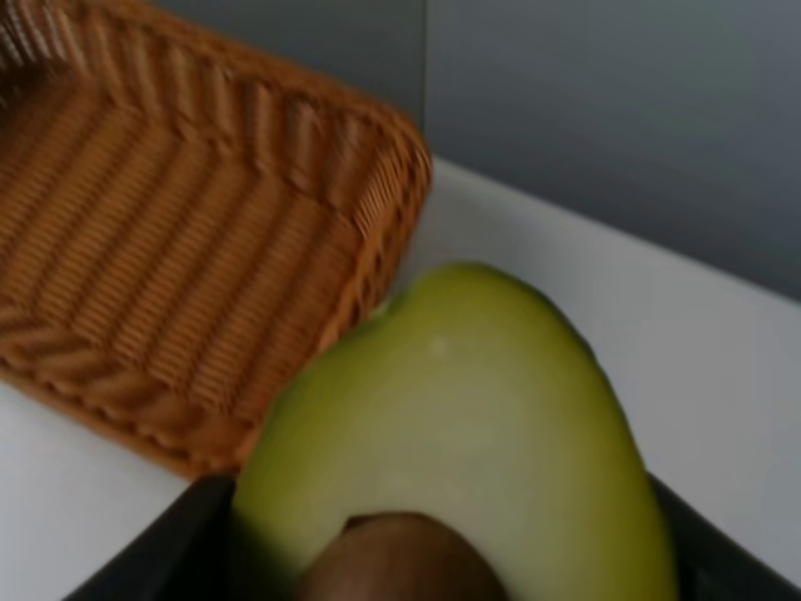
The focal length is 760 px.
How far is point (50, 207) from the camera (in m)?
0.43
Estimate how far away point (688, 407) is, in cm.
40.1
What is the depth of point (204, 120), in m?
0.43
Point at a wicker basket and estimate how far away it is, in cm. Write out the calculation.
Pixel: (162, 277)
Edges: (78, 419), (236, 44)
Apparent span = √((236 - 78)² + (419 - 44)²) = 407 px
True span ≈ 20.1 cm
Distance = focal length · true span / apparent span = 760 · 20.1 / 407 = 37.5 cm
